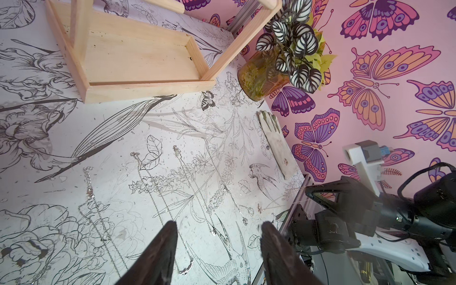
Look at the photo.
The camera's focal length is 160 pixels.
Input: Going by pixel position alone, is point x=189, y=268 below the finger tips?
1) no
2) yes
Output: 2) yes
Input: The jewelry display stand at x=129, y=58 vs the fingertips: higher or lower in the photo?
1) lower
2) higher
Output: 2) higher
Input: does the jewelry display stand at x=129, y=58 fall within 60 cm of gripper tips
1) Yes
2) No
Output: 1) Yes
